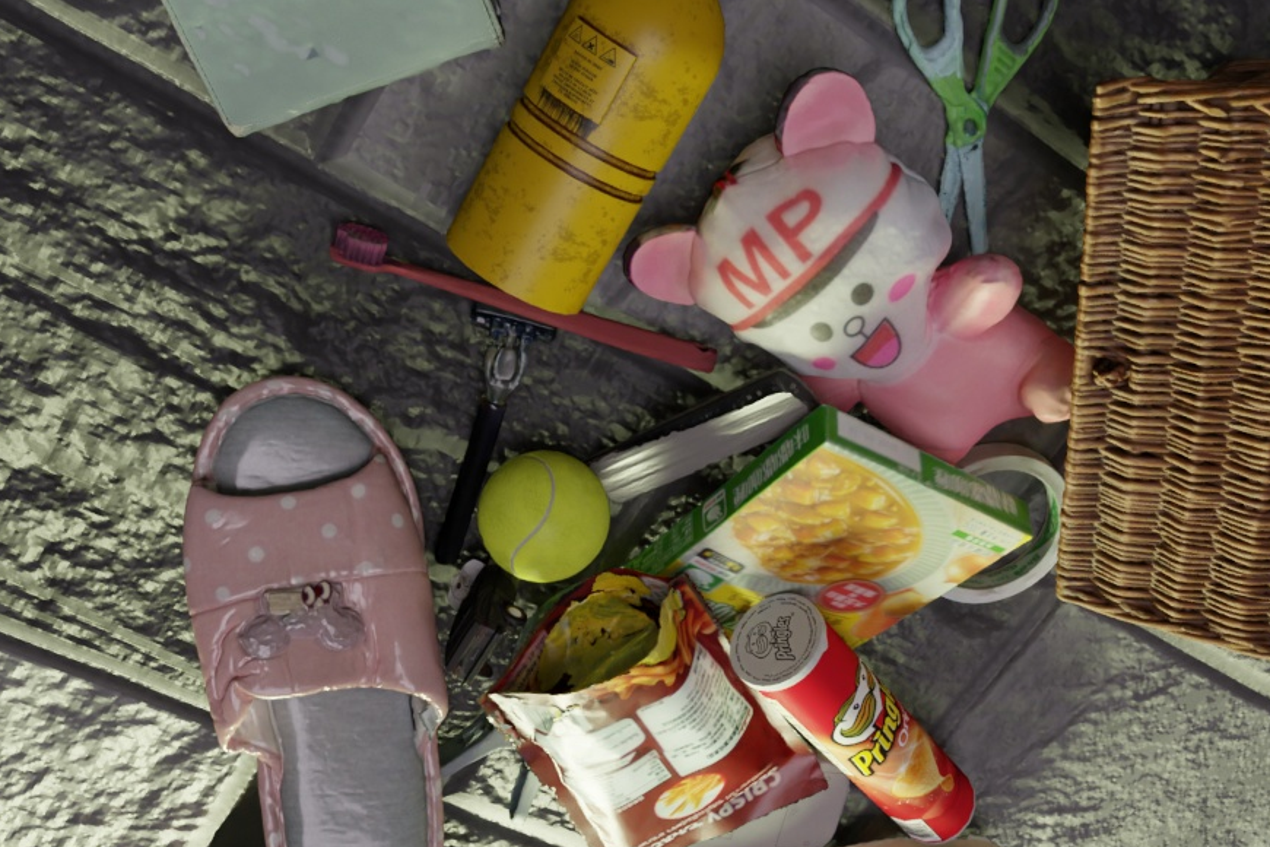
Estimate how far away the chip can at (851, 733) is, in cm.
73.4
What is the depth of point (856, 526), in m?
0.664
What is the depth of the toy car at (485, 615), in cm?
66.7
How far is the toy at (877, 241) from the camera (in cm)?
62.8
